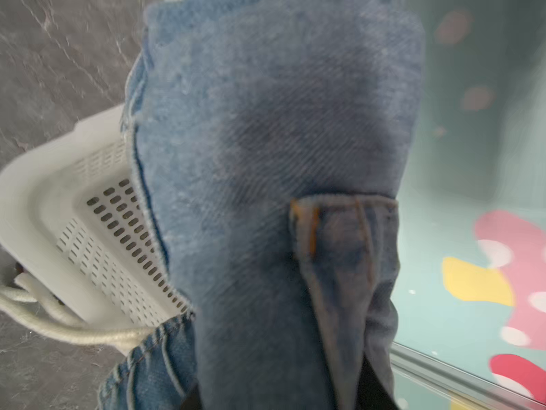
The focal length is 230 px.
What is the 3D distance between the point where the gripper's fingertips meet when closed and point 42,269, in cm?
15.3

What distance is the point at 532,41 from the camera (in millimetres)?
158

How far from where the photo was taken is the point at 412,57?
0.211 feet

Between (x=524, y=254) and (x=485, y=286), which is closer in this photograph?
(x=524, y=254)

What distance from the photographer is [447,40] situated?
18.5 centimetres

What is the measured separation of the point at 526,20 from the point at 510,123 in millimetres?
71

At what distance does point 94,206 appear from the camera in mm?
230

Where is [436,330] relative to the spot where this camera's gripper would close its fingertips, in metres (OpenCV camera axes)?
(0.261, 0.141, 0.265)

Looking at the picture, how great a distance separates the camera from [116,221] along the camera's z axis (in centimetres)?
24.5

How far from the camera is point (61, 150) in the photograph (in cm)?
15.0

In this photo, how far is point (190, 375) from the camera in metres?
0.077

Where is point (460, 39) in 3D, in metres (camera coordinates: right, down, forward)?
(0.156, -0.129, 0.180)

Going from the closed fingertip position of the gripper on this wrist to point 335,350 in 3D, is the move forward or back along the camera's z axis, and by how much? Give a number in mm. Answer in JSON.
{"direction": "back", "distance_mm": 38}

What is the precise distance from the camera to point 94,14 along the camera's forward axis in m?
0.241

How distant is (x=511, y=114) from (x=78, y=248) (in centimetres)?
36.6

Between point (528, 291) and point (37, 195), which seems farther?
point (528, 291)

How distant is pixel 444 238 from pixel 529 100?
0.513ft

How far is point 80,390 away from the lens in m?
0.246

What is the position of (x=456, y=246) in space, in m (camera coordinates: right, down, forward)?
(0.227, 0.047, 0.271)

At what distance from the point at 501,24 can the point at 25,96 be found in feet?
1.292

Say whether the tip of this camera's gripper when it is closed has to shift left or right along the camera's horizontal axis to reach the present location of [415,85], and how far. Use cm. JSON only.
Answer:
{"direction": "right", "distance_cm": 3.8}

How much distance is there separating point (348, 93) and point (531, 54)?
0.715 feet

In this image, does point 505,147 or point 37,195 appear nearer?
point 37,195

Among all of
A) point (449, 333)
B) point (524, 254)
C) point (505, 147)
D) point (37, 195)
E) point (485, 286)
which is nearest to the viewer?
point (37, 195)

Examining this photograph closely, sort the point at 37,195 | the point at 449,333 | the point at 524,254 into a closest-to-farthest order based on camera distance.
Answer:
the point at 37,195 < the point at 524,254 < the point at 449,333

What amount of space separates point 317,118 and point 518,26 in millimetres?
223

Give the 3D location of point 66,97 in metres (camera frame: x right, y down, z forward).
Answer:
(-0.196, -0.095, 0.228)
